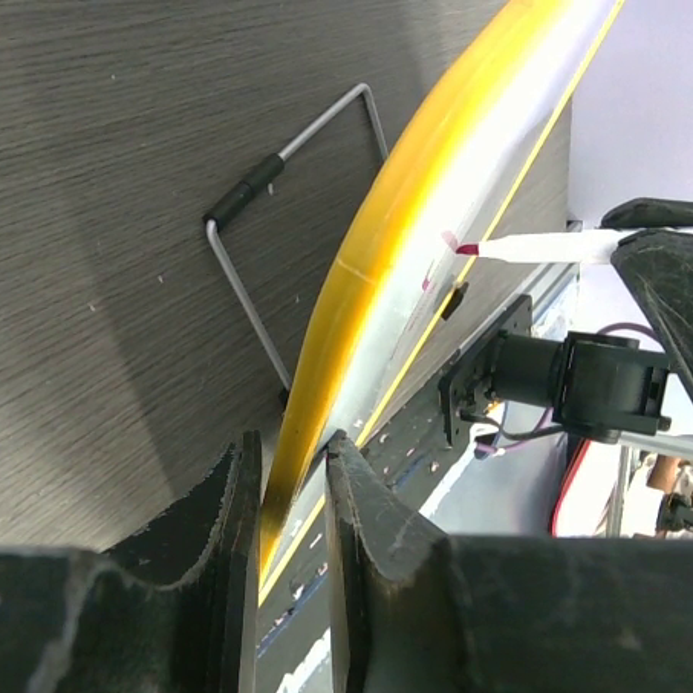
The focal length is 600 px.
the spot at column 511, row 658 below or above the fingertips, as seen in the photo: below
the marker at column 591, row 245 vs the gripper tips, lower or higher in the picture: higher
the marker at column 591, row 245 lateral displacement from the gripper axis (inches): right 3.4
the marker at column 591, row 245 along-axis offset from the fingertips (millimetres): 55
